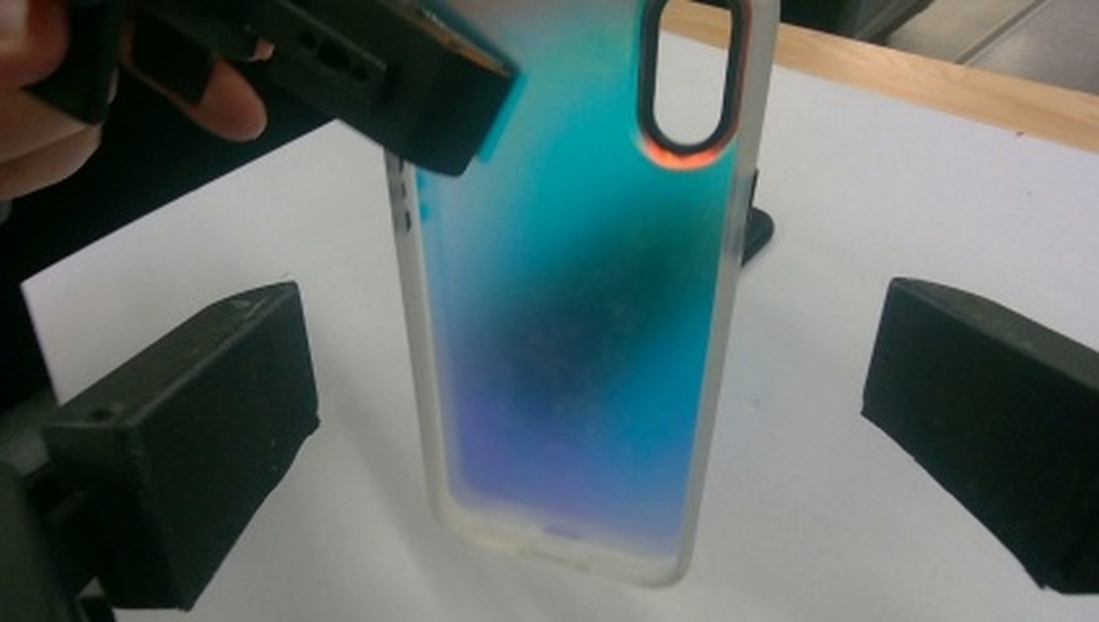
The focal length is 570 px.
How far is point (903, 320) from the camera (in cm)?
8.4
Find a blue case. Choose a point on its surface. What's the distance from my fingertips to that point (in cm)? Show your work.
Where the fingertips would meet: pixel (593, 343), depth ≈ 11.2 cm
Blue case: pixel (571, 322), depth ≈ 12.8 cm
Forward = object depth − fingertip depth = 12.8 − 11.2 = 1.6 cm
Right of the fingertips ≈ -0.4 cm
Down from the fingertips ≈ -0.4 cm
Straight-line distance = √(forward² + right² + down²) = √(1.6² + (-0.4)² + (-0.4)²) = 1.7 cm
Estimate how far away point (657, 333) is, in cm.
12.3
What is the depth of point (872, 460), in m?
0.216
